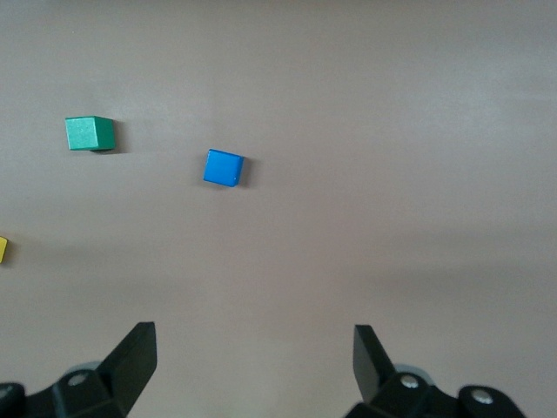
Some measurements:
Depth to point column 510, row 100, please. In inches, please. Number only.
20.7
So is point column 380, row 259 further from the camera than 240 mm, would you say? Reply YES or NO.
YES.
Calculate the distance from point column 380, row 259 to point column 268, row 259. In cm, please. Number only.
19.2
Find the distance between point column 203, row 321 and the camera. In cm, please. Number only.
60.8
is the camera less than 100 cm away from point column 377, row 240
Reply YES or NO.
YES.
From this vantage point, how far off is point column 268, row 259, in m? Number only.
0.585
